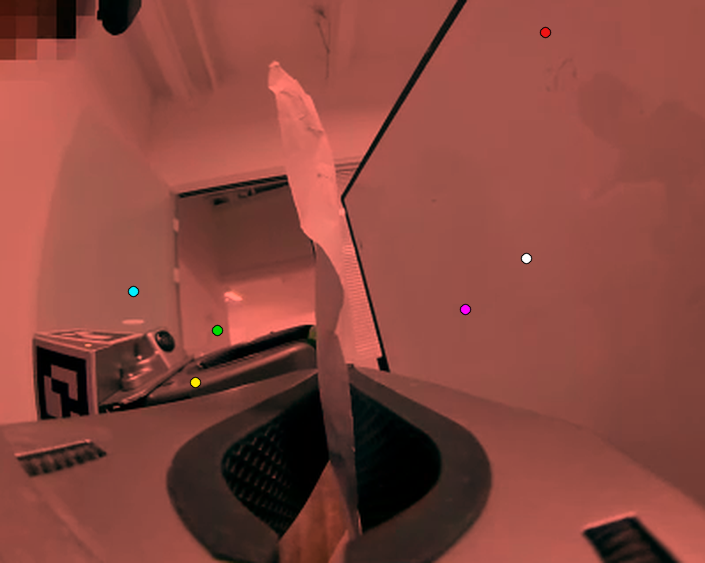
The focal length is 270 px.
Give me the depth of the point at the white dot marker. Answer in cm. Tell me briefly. About 34.3 cm.
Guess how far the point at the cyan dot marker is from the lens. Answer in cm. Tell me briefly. About 104.7 cm.
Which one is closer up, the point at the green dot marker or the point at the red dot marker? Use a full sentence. The point at the red dot marker is in front.
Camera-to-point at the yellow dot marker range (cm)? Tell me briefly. It's roughly 14.2 cm from the lens.
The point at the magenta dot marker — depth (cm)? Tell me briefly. Maybe 47.4 cm.
